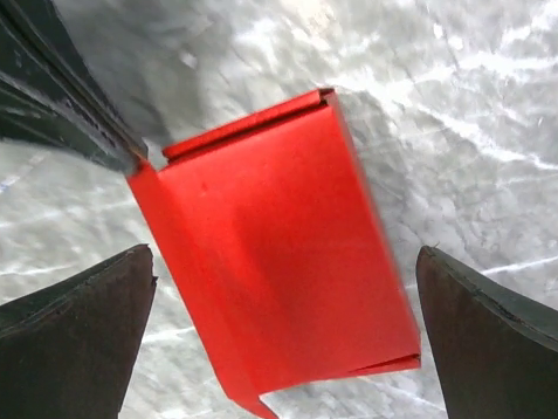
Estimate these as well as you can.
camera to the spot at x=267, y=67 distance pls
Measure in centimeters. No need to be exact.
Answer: approx. 23 centimeters
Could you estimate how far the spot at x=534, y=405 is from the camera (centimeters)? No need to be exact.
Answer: approx. 7 centimeters
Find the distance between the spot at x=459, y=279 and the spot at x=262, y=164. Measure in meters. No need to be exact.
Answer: approx. 0.10 meters
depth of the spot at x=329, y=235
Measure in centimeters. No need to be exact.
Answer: approx. 19 centimeters
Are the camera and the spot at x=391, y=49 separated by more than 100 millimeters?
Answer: yep
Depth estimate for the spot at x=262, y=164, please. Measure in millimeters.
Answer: approx. 189 millimeters
